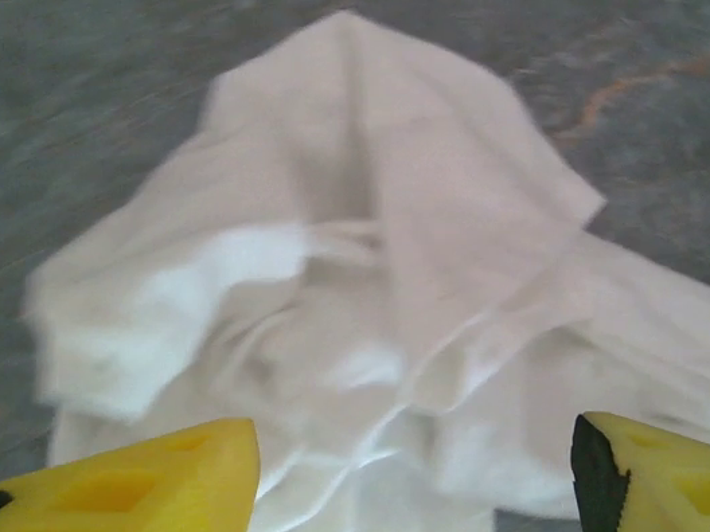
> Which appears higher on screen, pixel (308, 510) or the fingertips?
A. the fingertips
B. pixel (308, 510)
A
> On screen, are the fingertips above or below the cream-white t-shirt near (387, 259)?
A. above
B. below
B
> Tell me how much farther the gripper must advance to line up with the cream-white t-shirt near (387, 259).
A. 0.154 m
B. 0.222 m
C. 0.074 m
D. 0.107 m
D
